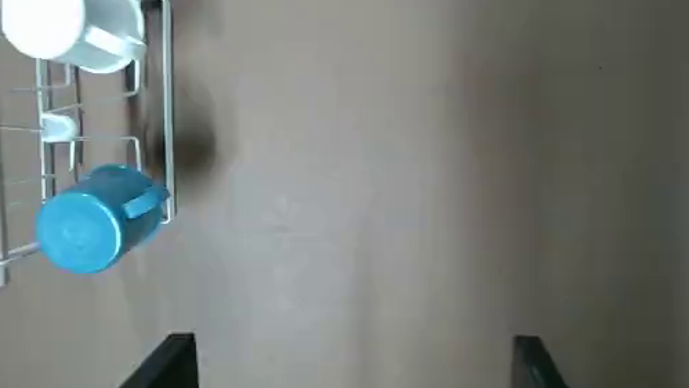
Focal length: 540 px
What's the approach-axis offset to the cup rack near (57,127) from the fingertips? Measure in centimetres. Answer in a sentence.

Depth-wise, along the approach, the cup rack near (57,127) lies in front of the fingers by 23.5 centimetres.

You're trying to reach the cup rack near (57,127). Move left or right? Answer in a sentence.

Relative to the end effector, the cup rack near (57,127) falls on the left.

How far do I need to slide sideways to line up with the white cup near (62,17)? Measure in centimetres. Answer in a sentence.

The left/right gap between the gripper fingers and the white cup near (62,17) measures 22.0 centimetres left.

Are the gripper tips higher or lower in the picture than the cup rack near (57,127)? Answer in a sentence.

In the picture, the gripper tips appear lower than the cup rack near (57,127).

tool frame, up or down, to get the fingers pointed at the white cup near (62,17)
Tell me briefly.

Shift up.

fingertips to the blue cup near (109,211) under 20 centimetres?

No.

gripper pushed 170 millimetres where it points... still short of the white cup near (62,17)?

Yes.

